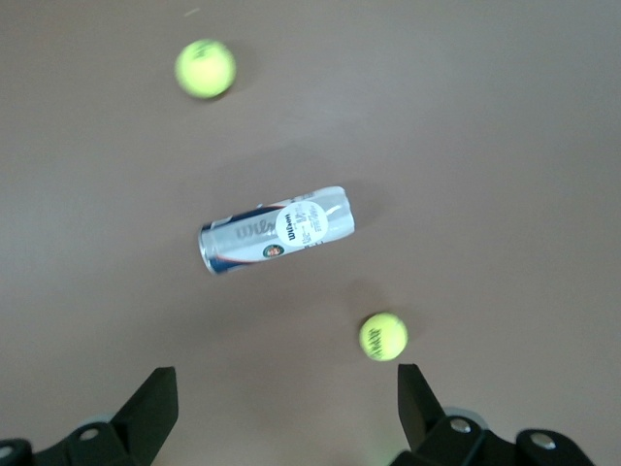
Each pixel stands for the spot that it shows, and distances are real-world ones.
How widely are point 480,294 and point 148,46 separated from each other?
0.624m

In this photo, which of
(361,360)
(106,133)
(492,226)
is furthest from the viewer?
(361,360)

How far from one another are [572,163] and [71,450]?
67.8 centimetres

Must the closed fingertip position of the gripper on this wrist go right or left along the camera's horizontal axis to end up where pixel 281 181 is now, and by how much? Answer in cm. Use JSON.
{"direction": "left", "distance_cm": 3.5}

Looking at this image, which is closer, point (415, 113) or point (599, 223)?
point (415, 113)

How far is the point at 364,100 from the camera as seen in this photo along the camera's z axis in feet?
1.782

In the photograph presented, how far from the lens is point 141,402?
0.120 meters

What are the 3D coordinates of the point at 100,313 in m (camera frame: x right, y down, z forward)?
(-0.340, 0.126, 0.597)

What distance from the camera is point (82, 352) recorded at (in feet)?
2.000

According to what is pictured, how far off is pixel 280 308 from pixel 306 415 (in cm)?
19.9

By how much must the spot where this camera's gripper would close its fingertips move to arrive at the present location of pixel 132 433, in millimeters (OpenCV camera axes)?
(-44, 1, -50)

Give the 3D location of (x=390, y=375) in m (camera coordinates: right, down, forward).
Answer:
(0.131, 0.237, 0.630)

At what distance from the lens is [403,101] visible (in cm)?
54.5

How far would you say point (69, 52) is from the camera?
0.522 m

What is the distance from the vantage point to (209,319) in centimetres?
60.3

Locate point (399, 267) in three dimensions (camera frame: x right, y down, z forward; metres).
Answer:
(0.137, 0.052, 0.593)

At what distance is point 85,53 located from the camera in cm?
52.3

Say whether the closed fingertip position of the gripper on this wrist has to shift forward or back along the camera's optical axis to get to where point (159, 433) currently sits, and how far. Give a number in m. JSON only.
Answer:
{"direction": "back", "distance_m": 0.031}

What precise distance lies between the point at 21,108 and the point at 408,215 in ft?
1.921

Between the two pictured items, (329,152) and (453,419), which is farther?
(329,152)

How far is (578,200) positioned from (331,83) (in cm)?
42.3

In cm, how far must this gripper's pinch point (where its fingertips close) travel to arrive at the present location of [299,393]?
51.4

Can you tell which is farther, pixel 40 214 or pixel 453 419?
pixel 40 214

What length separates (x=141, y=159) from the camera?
1.812 ft

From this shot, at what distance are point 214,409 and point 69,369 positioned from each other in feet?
0.814

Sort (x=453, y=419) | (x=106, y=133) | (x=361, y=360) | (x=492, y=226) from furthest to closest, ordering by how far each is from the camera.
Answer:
(x=361, y=360)
(x=492, y=226)
(x=106, y=133)
(x=453, y=419)

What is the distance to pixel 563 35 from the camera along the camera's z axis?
53.2 centimetres
